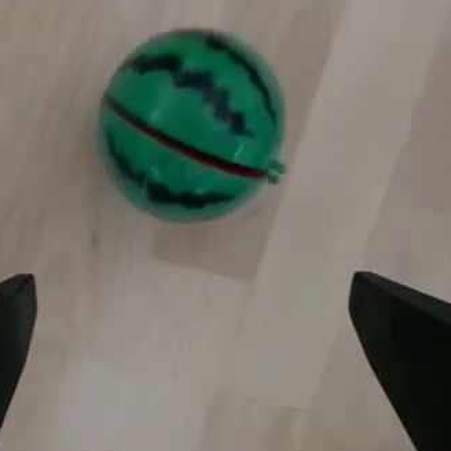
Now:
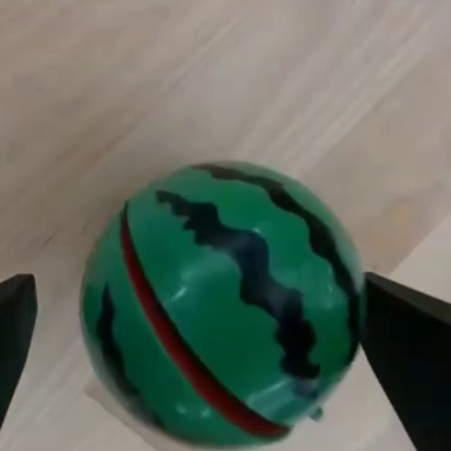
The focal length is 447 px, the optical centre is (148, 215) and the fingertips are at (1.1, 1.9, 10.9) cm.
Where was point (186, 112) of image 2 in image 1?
[114, 35]
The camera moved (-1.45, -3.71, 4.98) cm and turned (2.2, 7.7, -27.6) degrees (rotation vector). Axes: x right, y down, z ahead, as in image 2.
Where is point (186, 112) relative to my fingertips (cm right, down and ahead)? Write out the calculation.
Same point in image 1: (114, 35)
Lens distortion: small
Corrected for the turn = (114, 35) rotated by (-2.2, -7.7, 27.6) degrees = (139, 44)
Parallax in y = 44 − 112 = -68 px
Pixels from centre = 44 − 215 = -171 px
Depth = (focal length × move down − pixels from centre × move ahead) / parallax = (447 × (-3.71) − (-171) × 4.98) / (-68) = (-1658.37 − (-851.58)) / (-68) = -806.79 / (-68) = 11.9 cm
Right of the camera = (x − centre x) × depth / focal length = (186 − 148) × 11.9 / 447 = 1.0 cm
Down from the camera = (y − centre y) × depth / focal length = (112 − 215) × 11.9 / 447 = -2.7 cm
From the fingertips = (right, down, depth) − fingertips = (1.0, -2.7, 11.9) − (1.1, 1.9, 10.9) = (-0.1, -4.6, 1.0) cm
Between the fingers? no
